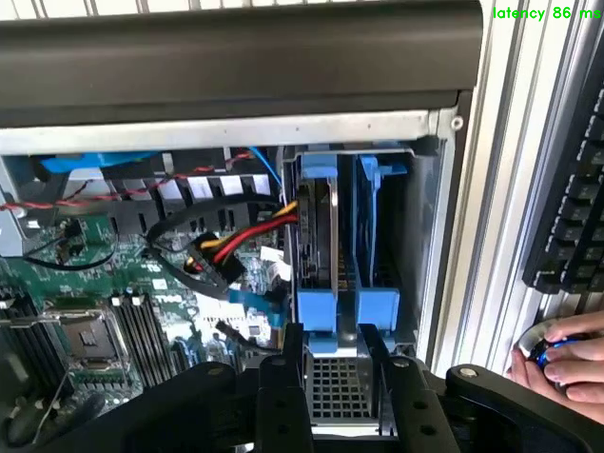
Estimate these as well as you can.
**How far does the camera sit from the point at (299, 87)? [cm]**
I'd estimate 14.0 centimeters.

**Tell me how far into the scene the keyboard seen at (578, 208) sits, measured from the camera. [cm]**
It's roughly 30.5 centimeters from the lens.

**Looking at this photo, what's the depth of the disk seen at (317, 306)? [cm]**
The camera is 20.5 centimeters from the disk seen at (317, 306).

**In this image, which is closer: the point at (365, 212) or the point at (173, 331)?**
I'd say the point at (365, 212).

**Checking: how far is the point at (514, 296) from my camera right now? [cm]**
The depth is 39.2 centimeters.

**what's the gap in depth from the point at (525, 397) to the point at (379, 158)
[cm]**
Estimated 11.6 centimeters.

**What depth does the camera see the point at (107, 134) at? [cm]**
Roughly 15.2 centimeters.

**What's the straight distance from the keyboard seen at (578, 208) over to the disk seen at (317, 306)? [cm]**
About 24.8 centimeters apart.

